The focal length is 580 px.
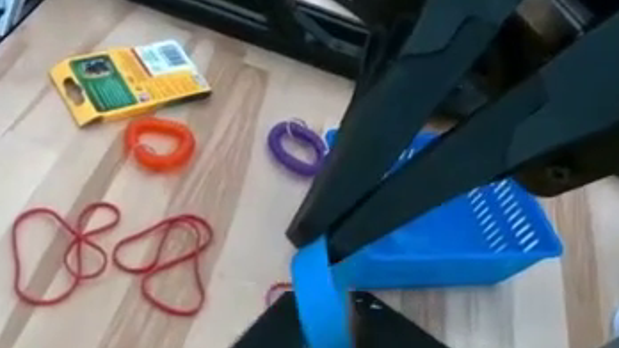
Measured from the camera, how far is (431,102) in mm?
105

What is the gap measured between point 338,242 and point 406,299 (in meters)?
0.329

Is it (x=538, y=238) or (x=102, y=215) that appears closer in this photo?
(x=102, y=215)

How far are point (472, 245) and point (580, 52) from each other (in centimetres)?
36.8

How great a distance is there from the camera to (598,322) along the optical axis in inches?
17.86

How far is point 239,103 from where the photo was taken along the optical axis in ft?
1.653

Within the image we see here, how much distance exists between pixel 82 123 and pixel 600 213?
462mm

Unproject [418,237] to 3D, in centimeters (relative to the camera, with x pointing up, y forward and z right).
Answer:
(-5.0, 45.3, 8.4)

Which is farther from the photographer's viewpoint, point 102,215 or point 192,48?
point 192,48

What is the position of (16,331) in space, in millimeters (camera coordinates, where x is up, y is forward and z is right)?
(-91, 315, -169)

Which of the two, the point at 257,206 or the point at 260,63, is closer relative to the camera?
the point at 257,206

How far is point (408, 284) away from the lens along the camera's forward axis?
0.413m

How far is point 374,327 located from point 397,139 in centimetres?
3.4

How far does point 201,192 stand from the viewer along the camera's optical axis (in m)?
0.425

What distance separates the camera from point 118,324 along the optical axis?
336 mm

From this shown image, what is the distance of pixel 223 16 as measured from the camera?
55.9 centimetres

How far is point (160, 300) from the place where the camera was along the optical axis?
1.167ft
